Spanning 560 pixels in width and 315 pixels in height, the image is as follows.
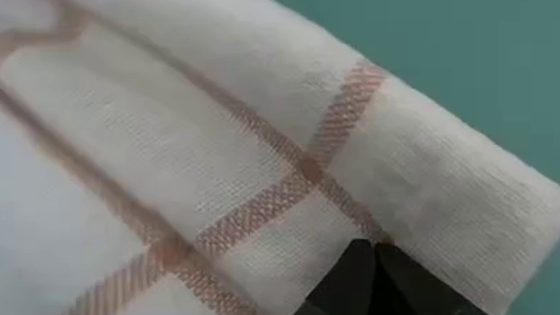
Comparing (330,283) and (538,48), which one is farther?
(538,48)

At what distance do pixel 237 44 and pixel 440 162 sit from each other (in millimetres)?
58

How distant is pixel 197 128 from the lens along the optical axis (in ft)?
0.42

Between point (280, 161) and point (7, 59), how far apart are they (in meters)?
0.09

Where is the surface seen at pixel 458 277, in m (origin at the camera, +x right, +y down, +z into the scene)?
(0.042, 0.028, 0.100)

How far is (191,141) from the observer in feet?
0.42

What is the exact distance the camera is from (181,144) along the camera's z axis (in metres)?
0.13

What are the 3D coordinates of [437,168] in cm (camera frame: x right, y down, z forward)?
(3.6, 0.2, 10.2)

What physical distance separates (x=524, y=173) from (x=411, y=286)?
0.04m

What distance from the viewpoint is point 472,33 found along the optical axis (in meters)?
0.13

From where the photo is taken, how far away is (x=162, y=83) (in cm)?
13.3

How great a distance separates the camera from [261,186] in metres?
0.12

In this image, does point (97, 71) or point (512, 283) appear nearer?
point (512, 283)

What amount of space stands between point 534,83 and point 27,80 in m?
0.15

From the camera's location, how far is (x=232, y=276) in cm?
11.8

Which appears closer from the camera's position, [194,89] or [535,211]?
[535,211]

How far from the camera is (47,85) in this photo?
0.455 ft

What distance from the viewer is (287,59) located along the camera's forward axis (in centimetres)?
11.4

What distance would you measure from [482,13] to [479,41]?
0.033 ft

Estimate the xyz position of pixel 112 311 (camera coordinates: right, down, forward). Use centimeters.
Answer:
(-4.2, 3.9, 11.7)

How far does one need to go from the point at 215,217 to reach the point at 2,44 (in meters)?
0.08
